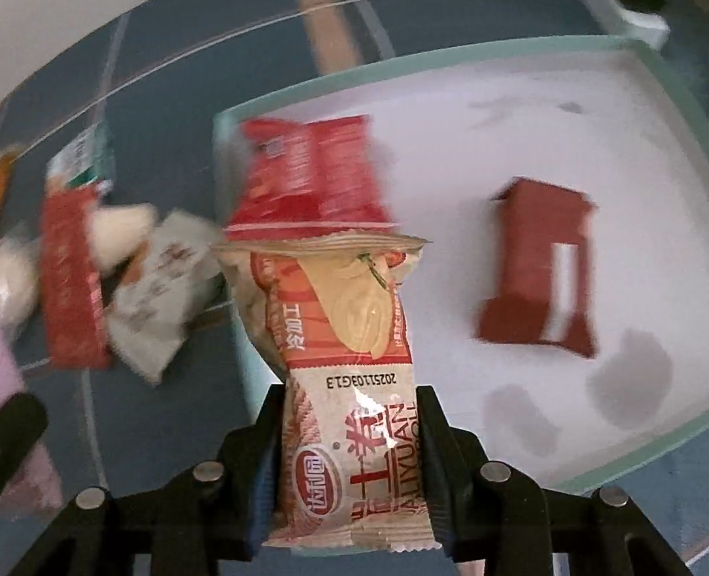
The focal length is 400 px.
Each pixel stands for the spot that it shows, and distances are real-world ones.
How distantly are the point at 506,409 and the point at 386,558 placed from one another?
0.093 metres

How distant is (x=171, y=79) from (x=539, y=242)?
291 millimetres

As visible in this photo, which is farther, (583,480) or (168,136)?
(168,136)

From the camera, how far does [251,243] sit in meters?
0.107

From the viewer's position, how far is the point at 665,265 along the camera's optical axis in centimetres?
17.6

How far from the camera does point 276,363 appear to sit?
0.318 feet

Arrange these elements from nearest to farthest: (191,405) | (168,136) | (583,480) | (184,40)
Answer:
1. (583,480)
2. (191,405)
3. (168,136)
4. (184,40)

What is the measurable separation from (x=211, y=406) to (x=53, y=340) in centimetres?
12.8

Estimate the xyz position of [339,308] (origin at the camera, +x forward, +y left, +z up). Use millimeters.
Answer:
(100, 4, -5)

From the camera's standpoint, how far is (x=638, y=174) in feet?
0.629

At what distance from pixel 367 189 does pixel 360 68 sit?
0.268ft

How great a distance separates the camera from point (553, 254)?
162mm

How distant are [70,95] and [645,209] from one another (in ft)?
1.603

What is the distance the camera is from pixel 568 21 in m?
0.234

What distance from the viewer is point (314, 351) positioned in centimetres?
9.5

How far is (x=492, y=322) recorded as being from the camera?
173 millimetres

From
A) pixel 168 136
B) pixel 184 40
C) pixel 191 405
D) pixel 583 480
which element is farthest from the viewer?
pixel 184 40

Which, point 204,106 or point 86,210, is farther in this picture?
point 204,106

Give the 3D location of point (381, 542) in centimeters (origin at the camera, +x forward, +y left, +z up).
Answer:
(8.7, -0.7, -6.4)

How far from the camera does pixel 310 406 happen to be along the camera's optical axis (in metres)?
0.091

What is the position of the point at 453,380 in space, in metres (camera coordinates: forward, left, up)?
(0.180, -0.046, -0.043)

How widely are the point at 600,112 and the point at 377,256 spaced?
20.9 cm
